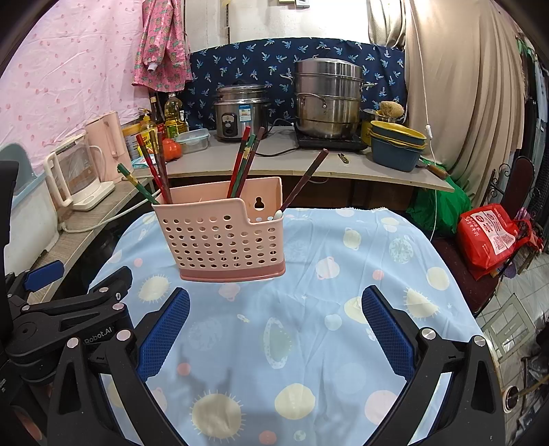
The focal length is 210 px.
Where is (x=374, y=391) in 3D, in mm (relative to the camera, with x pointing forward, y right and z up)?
(181, 119, -195)

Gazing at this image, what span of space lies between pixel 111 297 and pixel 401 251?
0.42 metres

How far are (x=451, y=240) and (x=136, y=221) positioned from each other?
120.8cm

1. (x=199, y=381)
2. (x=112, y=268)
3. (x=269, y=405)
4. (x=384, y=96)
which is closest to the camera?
(x=269, y=405)

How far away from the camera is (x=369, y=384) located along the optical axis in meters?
0.19

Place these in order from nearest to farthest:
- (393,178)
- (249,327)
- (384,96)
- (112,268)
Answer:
(249,327) < (112,268) < (393,178) < (384,96)

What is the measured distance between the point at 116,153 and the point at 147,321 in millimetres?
684

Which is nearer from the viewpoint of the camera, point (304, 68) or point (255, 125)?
point (304, 68)

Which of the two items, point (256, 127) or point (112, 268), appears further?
point (256, 127)

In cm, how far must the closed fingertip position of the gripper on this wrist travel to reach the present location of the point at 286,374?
16.4

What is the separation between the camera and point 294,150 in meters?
0.77

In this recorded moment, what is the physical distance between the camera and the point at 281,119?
42.22 inches

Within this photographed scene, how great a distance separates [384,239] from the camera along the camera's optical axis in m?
0.37

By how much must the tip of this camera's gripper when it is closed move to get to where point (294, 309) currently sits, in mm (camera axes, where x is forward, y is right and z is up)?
(156, 24, -74)

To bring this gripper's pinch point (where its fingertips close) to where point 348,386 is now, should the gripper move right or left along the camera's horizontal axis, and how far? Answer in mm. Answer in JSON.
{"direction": "right", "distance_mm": 86}

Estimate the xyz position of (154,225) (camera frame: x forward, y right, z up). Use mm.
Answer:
(418, -271, 13)

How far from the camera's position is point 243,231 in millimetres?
287

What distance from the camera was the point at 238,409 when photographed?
0.18 metres

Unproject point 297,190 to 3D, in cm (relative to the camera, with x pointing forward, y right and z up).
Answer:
(26.3, 2.7, 5.1)

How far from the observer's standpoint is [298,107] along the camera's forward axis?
0.74m

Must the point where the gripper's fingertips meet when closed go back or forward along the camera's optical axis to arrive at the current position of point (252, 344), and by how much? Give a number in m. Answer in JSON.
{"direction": "forward", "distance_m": 0.121}

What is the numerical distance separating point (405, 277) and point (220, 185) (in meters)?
0.34

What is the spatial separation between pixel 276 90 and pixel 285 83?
0.208 ft

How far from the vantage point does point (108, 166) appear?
0.52 metres

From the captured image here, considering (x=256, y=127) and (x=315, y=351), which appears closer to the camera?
(x=315, y=351)

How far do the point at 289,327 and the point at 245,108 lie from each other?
32.52 inches

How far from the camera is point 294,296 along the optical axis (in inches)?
11.87
